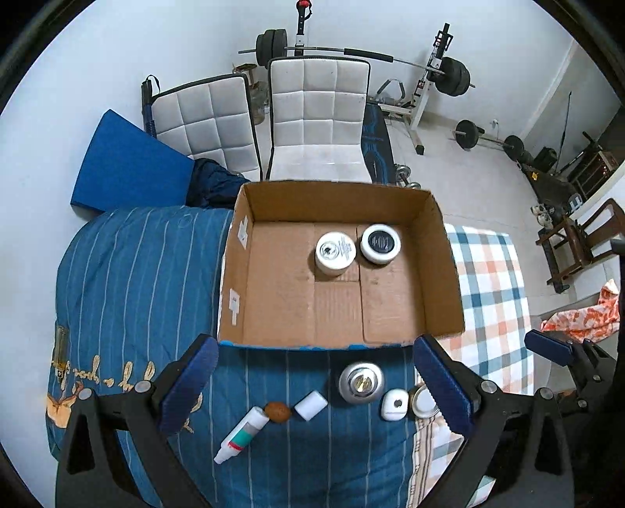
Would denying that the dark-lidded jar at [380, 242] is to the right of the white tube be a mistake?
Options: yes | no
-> yes
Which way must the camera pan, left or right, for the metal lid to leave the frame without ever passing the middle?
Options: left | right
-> left
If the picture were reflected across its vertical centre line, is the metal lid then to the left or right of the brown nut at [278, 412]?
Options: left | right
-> left
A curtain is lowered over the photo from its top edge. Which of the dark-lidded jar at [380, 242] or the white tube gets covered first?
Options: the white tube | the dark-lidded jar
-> the dark-lidded jar
